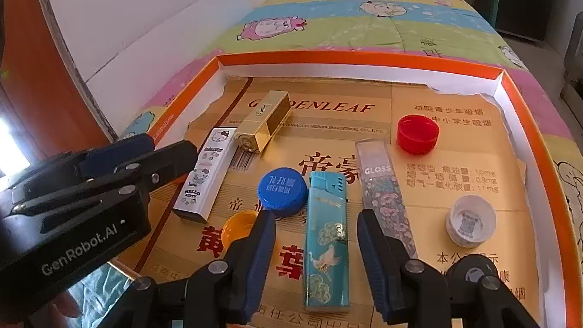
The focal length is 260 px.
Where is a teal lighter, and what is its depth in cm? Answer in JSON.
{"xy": [326, 256], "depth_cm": 12.4}
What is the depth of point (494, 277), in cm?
6.3
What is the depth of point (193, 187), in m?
0.161
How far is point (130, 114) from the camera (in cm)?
26.7
